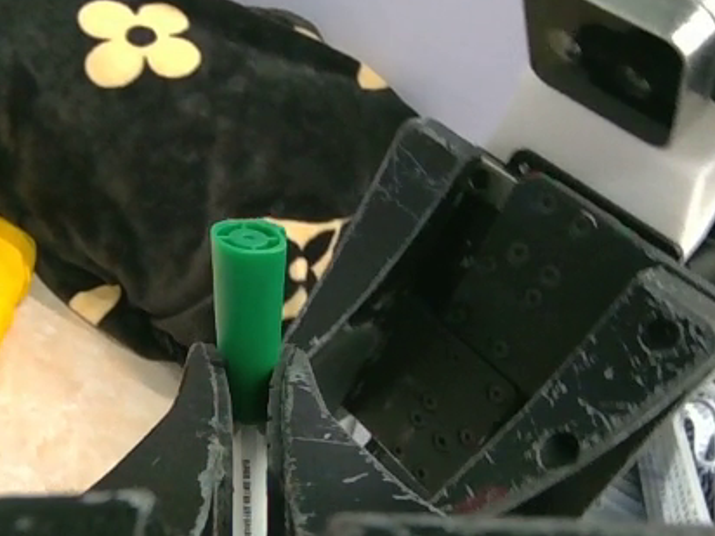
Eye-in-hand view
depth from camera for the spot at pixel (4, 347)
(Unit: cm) 58.6 centimeters
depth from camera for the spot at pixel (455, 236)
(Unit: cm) 20.5 centimeters
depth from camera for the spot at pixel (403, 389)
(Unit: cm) 21.9 centimeters
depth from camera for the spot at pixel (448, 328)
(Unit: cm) 20.9 centimeters
